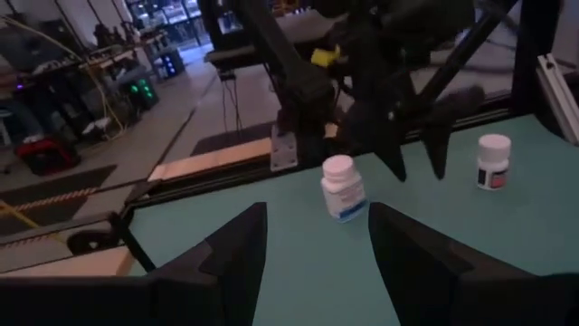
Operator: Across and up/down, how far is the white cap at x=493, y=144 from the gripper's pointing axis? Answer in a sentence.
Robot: It's 0.233 m to the right and 0.040 m down in the gripper's frame.
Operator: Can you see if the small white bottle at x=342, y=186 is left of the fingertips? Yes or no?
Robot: No.
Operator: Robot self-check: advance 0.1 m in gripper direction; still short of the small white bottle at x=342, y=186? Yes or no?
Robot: Yes.
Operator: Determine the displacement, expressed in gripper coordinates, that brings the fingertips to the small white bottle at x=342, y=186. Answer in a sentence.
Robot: It's 0.054 m to the right, 0.097 m down and 0.249 m forward.
